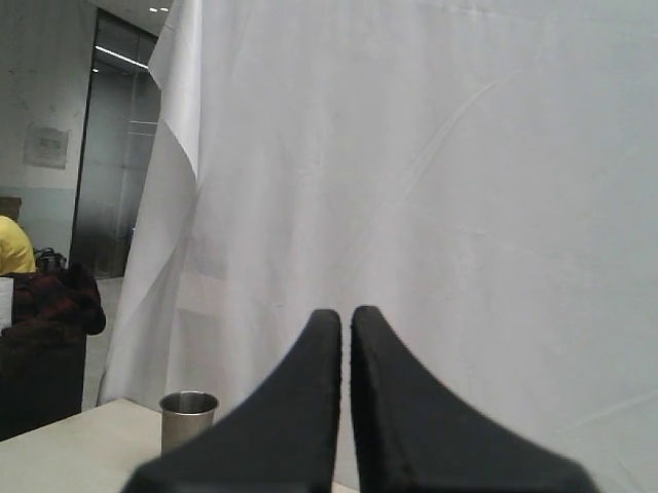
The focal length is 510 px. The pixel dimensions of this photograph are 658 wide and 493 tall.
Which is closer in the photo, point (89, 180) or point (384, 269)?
point (384, 269)

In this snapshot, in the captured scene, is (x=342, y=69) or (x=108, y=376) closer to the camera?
(x=342, y=69)

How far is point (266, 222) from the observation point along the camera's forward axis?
926mm

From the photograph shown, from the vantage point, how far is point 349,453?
0.863 metres

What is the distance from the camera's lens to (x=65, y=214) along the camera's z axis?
16.875ft

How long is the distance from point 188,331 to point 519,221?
0.649 m

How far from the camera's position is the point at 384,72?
0.850 metres

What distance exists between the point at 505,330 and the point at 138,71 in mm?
5685

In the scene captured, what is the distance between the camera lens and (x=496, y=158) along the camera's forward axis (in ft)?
2.549

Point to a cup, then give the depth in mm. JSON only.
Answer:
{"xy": [187, 417], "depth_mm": 778}

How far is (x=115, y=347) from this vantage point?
1.068 metres

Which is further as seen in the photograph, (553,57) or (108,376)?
(108,376)

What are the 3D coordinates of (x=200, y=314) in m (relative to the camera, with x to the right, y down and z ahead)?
(-0.247, 0.173, 0.989)

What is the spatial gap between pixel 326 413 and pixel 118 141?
594.9cm

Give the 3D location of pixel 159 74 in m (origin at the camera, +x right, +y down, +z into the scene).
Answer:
(-0.341, -0.308, 1.036)

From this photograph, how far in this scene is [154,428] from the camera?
0.974 metres

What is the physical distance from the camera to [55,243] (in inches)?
201.14

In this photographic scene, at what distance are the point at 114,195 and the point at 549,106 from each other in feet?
17.880
